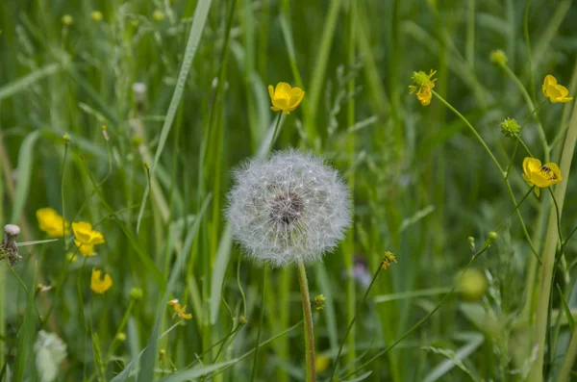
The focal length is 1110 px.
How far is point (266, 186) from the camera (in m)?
0.423
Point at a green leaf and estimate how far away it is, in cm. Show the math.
Position in the image: (219, 272)
Edges: (211, 324), (227, 224)
Apparent span = sqrt((227 - 211)^2 + (324 - 224)^2) = 101 px
True span ≈ 4.5 cm
Distance from the camera = focal length * true span / apparent span = 1110 * 4.5 / 101 = 49.5 cm
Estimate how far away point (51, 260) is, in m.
0.659
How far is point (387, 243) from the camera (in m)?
0.594
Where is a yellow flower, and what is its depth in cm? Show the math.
Position in the image: (540, 173)
Edges: (523, 167), (560, 180)
Apparent span = sqrt((560 - 523)^2 + (180 - 167)^2) = 39 px
True span ≈ 1.4 cm
Distance from the camera = focal length * true span / apparent span = 1110 * 1.4 / 39 = 39.8 cm
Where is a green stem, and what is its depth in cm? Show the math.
Position in the image: (498, 167)
Edges: (433, 90), (540, 262)
Apparent span = sqrt((540 - 433)^2 + (262 - 90)^2) = 203 px
True span ≈ 7.5 cm
Distance from the camera = focal length * true span / apparent span = 1110 * 7.5 / 203 = 41.0 cm
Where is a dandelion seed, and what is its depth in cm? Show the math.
Position in the image: (288, 209)
Edges: (226, 213), (348, 205)
Apparent span = sqrt((348 - 226)^2 + (213 - 205)^2) = 122 px
True span ≈ 4.7 cm
Distance from the camera = focal length * true span / apparent span = 1110 * 4.7 / 122 = 42.8 cm
